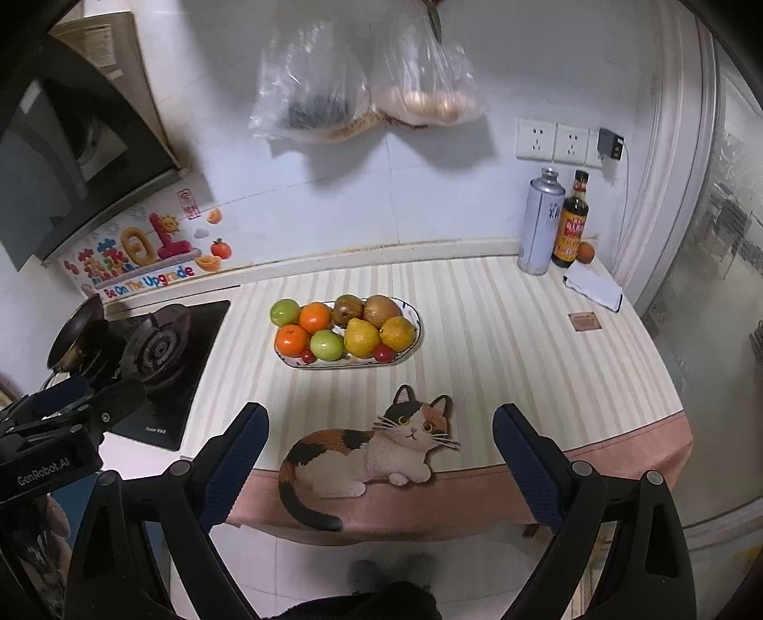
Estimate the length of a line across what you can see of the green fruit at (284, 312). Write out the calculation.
Actual size ≈ 6.0 cm
Endpoints: (269, 315), (300, 309)
Size in the image = √((300 − 269)² + (315 − 309)²) = 32 px
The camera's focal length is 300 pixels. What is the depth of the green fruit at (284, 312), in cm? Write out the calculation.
Depth = focal length × actual size / size in the image = 300 × 6.0 / 32 = 56.2 cm
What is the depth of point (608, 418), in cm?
37.2
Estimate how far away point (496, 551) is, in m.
0.81
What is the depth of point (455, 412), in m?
0.44
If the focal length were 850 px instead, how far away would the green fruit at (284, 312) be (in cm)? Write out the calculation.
Depth = focal length × actual size / size in the image = 850 × 6.0 / 32 = 159.4 cm
